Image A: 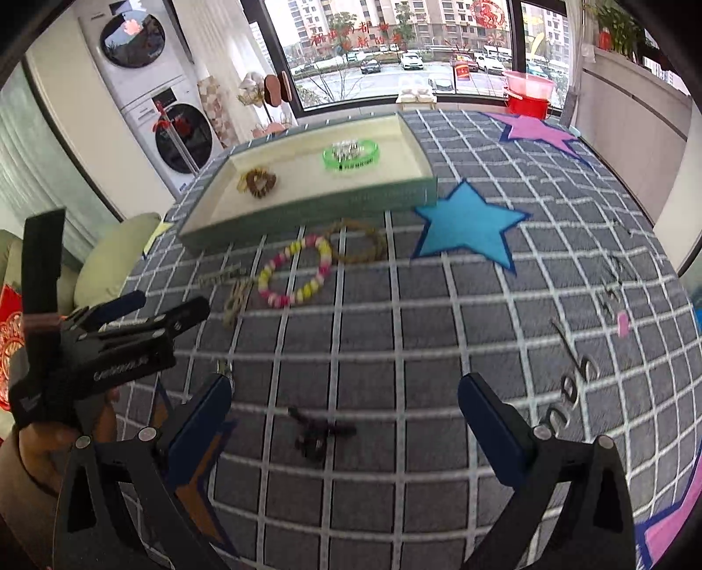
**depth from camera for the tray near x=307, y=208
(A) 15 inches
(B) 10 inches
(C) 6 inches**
B

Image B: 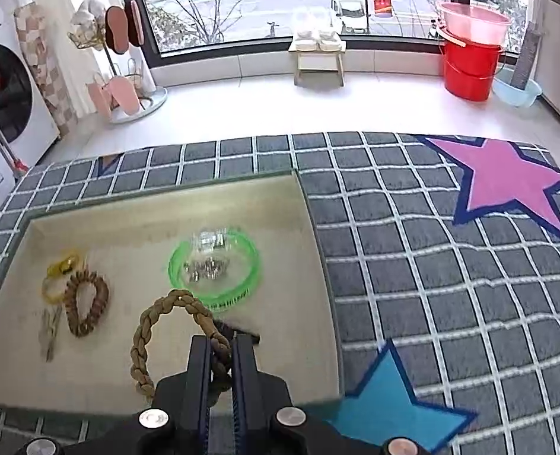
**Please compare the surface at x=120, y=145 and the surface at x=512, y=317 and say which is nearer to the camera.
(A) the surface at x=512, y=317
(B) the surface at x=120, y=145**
A

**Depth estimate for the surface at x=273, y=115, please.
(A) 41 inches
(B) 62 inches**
B

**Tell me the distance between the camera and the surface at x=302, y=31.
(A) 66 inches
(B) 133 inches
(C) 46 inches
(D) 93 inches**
A

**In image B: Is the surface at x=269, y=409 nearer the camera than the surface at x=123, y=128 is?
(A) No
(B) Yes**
B

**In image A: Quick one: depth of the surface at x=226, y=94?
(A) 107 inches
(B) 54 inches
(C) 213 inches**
B

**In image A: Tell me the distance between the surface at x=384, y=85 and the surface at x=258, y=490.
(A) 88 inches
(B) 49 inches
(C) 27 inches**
A

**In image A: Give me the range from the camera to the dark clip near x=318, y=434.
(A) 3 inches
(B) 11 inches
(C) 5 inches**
C

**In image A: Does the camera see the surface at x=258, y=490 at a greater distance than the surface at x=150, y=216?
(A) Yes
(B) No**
B

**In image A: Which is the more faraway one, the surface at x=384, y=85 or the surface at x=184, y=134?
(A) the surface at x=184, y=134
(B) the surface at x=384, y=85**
B

